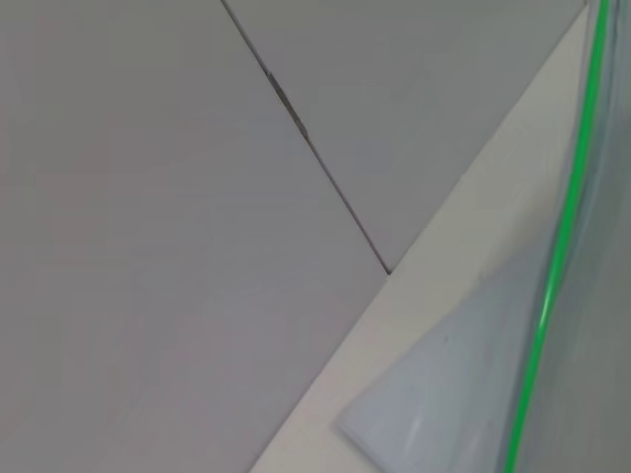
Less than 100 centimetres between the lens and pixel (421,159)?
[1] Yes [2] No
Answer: [1] Yes
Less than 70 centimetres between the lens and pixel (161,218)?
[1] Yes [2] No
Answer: [1] Yes
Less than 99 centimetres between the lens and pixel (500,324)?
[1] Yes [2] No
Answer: [1] Yes
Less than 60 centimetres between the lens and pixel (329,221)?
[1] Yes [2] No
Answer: [1] Yes
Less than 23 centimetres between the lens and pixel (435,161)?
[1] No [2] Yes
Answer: [1] No
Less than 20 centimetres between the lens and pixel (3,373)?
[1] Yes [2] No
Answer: [2] No
